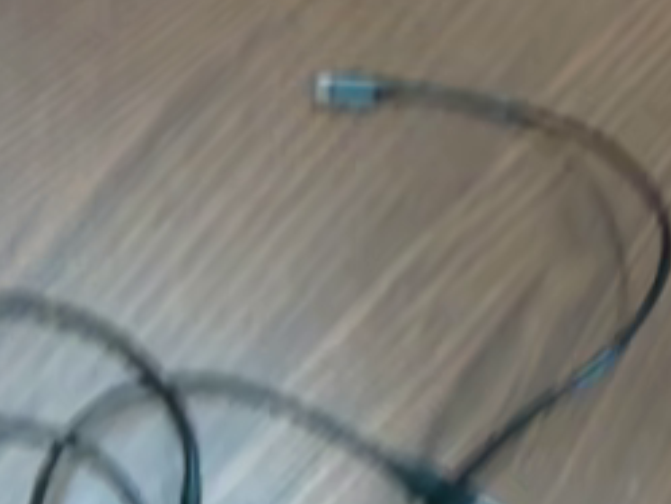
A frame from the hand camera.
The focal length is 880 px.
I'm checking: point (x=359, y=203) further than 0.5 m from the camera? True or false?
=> false
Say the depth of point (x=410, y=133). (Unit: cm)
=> It's about 41.4 cm away.
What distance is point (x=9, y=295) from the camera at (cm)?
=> Close to 34.8 cm.
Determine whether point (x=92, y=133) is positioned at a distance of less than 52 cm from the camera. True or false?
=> true
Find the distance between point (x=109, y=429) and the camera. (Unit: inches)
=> Point (x=109, y=429) sits about 13.1 in away.
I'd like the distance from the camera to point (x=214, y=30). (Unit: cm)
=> Somewhere near 41.6 cm.
